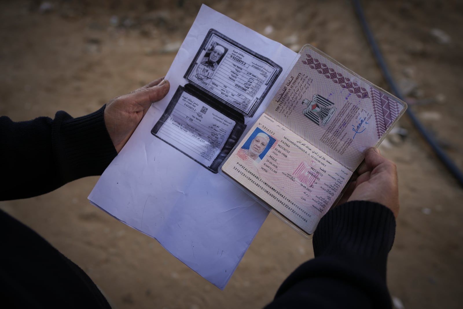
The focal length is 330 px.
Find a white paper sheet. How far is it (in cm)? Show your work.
Position in the image: (181, 179)
Endpoints: (174, 255), (216, 12)
Size in pixels = √((216 − 174)² + (255 − 12)²) = 247 px
Actual size ≈ 28.5 cm
Distance from the camera = focal length × actual size / size in pixels = 330 × 28.5 / 247 = 38.1 cm
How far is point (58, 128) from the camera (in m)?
0.365
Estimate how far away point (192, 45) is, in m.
0.389
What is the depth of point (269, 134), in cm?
36.3
